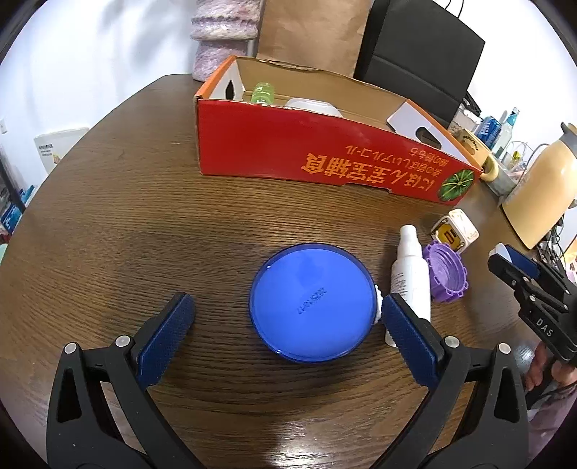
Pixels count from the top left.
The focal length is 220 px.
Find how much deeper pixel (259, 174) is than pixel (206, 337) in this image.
~7.9 centimetres
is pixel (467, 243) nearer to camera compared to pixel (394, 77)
Yes
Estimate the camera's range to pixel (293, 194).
~18.4 centimetres
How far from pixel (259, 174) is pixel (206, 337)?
~13.2 centimetres
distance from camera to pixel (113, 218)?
~13.2 centimetres
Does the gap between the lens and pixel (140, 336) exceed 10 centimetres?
No
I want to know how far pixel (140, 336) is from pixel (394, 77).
~50.0 centimetres
